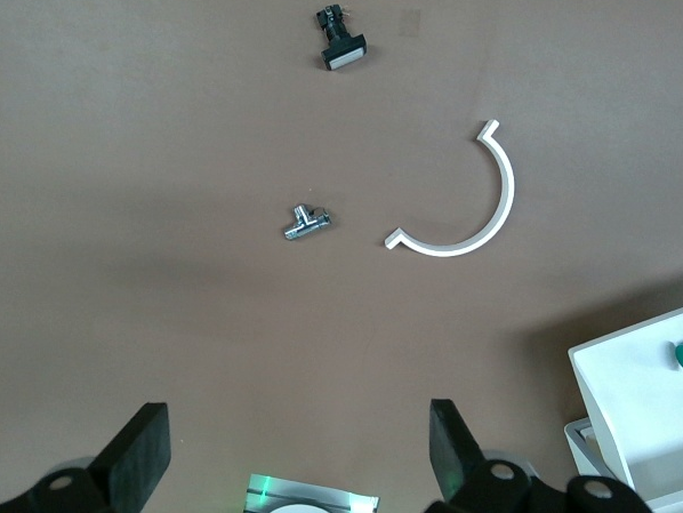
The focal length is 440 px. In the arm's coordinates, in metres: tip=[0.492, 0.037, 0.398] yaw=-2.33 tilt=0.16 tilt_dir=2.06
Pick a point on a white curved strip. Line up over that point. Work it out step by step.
White curved strip: at (399, 235)
Going straight down, the gripper lands at: (337, 217)
Gap right in the picture ≈ 0.075 m
Gap up in the picture ≈ -0.020 m
Picture right, in the arm's axes = (cos(yaw), sin(yaw)) = (cos(-2.33), sin(-2.33)) = (-0.688, -0.725)
Picture up, in the arm's axes = (-sin(yaw), cos(yaw)) = (0.725, -0.688)
Move = gap right × picture right + gap up × picture up = 0.075 × (-0.688, -0.725) + (-0.020) × (0.725, -0.688) = (-0.066, -0.041) m
New position = tip + move = (0.492, 0.037) + (-0.066, -0.041) = (0.426, -0.004) m
Length of the move = √((-0.066)² + (-0.041)²) = 0.078 m
Already lined up (within 0.02 m)? 0.078 ≥ 0.02, so no
